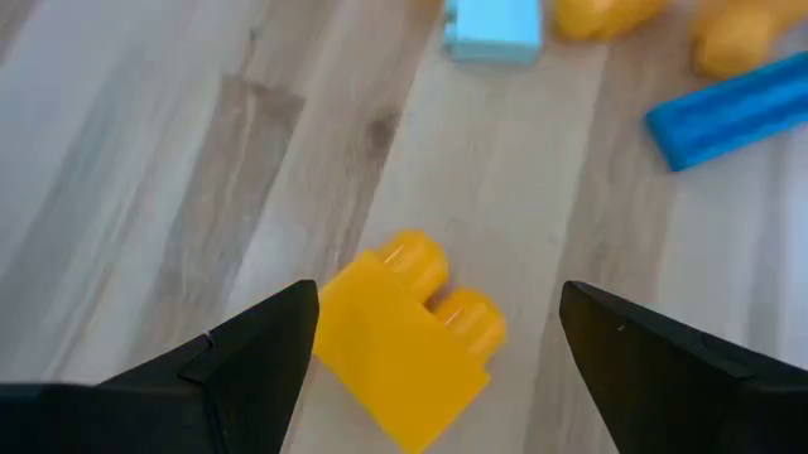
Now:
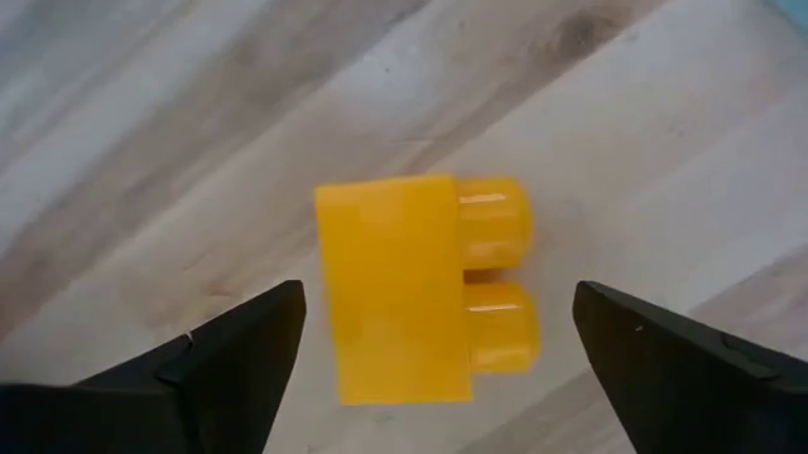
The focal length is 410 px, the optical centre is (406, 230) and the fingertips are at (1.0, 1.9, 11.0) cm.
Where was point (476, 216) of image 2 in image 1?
[403, 265]
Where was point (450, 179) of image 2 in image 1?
[370, 253]
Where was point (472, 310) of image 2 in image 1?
[448, 323]
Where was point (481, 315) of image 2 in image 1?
[455, 322]
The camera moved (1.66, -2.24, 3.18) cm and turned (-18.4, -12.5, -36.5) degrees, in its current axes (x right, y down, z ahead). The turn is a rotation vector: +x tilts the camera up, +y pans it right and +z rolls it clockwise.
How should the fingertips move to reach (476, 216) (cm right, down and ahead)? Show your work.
Match in image 1: (403, 265)
Lens distortion: small
With the camera's turn undone = (403, 265) rotated by (18.4, 12.5, 36.5) degrees = (510, 159)
Parallax in y = 159 - 216 = -57 px
Pixels from centre = 159 - 230 = -71 px
Depth = (focal length · move down - pixels from centre · move ahead) / parallax = (410 · (-2.24) - (-71) · 3.18) / (-57) = (-918.4 - (-225.78)) / (-57) = -692.62 / (-57) = 12.2 cm
Right of the camera = (x - centre x) · depth / focal length = (476 - 406) · 12.2 / 410 = 2.1 cm
Down from the camera = (y - centre y) · depth / focal length = (216 - 230) · 12.2 / 410 = -0.4 cm
From the fingertips = (right, down, depth) - fingertips = (2.1, -0.4, 12.2) - (1.0, 1.9, 11.0) = (1.1, -2.3, 1.2) cm
Between the fingers? no
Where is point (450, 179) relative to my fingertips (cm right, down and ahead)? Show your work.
Match in image 1: (370, 253)
Lens distortion: small
With the camera's turn undone = (370, 253) rotated by (18.4, 12.5, 36.5) degrees = (490, 128)
Parallax in y = 128 - 179 = -51 px
Pixels from centre = 128 - 230 = -102 px
Depth = (focal length · move down - pixels from centre · move ahead) / parallax = (410 · (-2.24) - (-102) · 3.18) / (-51) = (-918.4 - (-324.36)) / (-51) = -594.04 / (-51) = 11.6 cm
Right of the camera = (x - centre x) · depth / focal length = (450 - 406) · 11.6 / 410 = 1.2 cm
Down from the camera = (y - centre y) · depth / focal length = (179 - 230) · 11.6 / 410 = -1.4 cm
From the fingertips = (right, down, depth) - fingertips = (1.2, -1.4, 11.6) - (1.0, 1.9, 11.0) = (0.2, -3.3, 0.6) cm
Between the fingers? no
